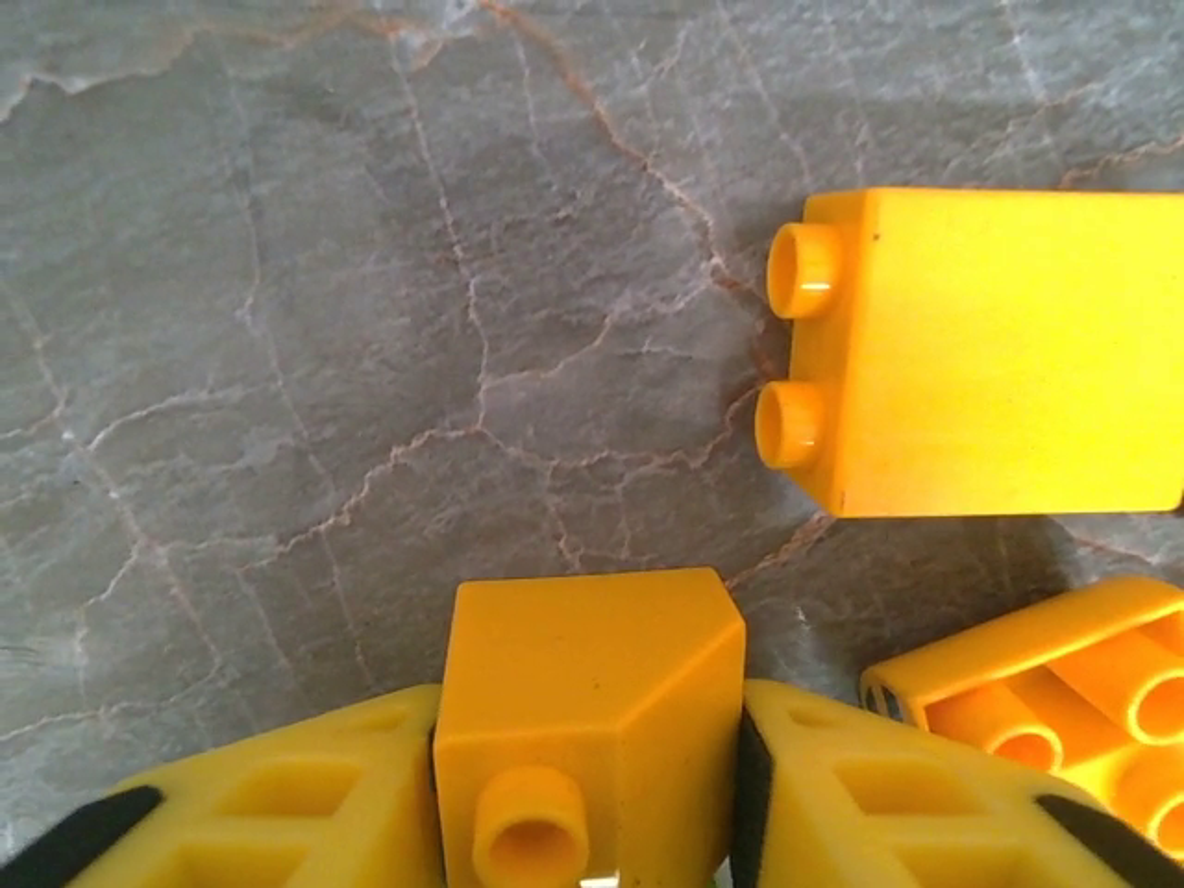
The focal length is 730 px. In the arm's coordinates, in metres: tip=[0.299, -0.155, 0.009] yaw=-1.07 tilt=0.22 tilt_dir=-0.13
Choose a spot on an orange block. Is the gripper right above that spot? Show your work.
Orange block: pixel (1001, 354)
Spot straight below the gripper: (592, 715)
Error right in the image ~ 0.038 m
Error up in the image ~ 0.047 m
Image right, in the arm's axes = (cos(yaw), sin(yaw)) = (cos(-1.07), sin(-1.07)) = (0.480, -0.877)
Image up, in the arm's axes = (-sin(yaw), cos(yaw)) = (0.877, 0.480)
Move = error right * image right + error up * image up = 0.038 * (0.480, -0.877) + 0.047 * (0.877, 0.480) = (0.059, -0.011) m
Target = tip + move = (0.299, -0.155) + (0.059, -0.011) = (0.358, -0.166) m
Distance to move = sqrt(0.059**2 + (-0.011)**2) = 0.060 m
Lined up (within 0.02 m)? 0.060 >= 0.02, so no
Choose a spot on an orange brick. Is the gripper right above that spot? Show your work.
Orange brick: pixel (589, 722)
Spot straight below the gripper: (592, 715)
Error right in the image ~ -0.003 m
Error up in the image ~ 0.018 m
Image right, in the arm's axes = (cos(yaw), sin(yaw)) = (cos(-1.07), sin(-1.07)) = (0.480, -0.877)
Image up, in the arm's axes = (-sin(yaw), cos(yaw)) = (0.877, 0.480)
Move = error right * image right + error up * image up = -0.003 * (0.480, -0.877) + 0.018 * (0.877, 0.480) = (0.014, 0.011) m
Target = tip + move = (0.299, -0.155) + (0.014, 0.011) = (0.313, -0.144) m
Distance to move = sqrt(0.014**2 + 0.011**2) = 0.018 m
Lined up (within 0.02 m)? 0.018 < 0.02, so yes
